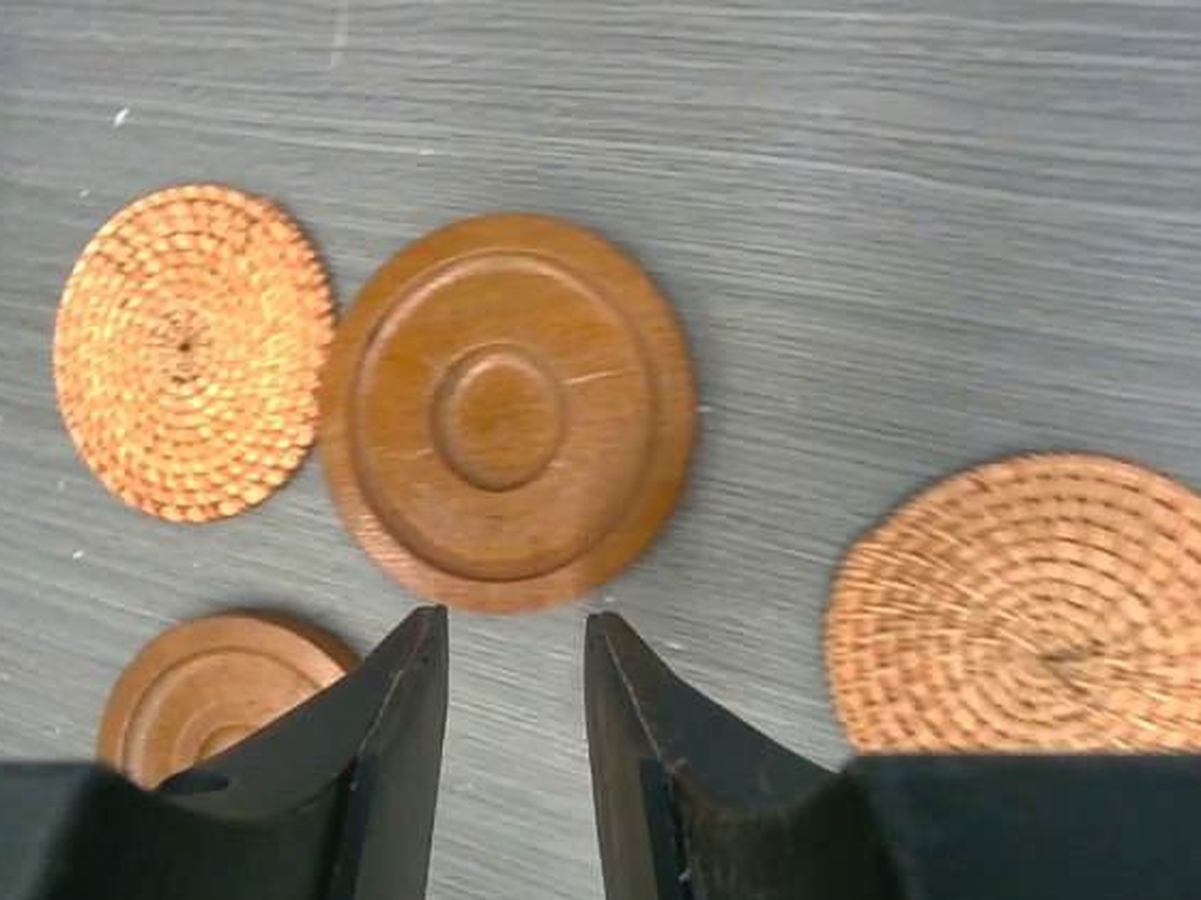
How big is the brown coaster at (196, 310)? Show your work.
Physical span ≈ 10.5 cm
Edge pixels: (161, 516), (218, 188)
Apparent span = √((218 - 161)² + (516 - 188)²) = 333 px
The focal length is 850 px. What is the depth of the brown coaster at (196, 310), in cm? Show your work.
Distance = focal length · physical span / apparent span = 850 · 10.5 / 333 = 26.8 cm
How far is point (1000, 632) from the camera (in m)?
0.200
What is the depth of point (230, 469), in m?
0.263
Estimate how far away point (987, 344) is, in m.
0.205
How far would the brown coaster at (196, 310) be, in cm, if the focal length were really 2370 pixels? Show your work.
Distance = focal length · physical span / apparent span = 2370 · 10.5 / 333 = 74.7 cm
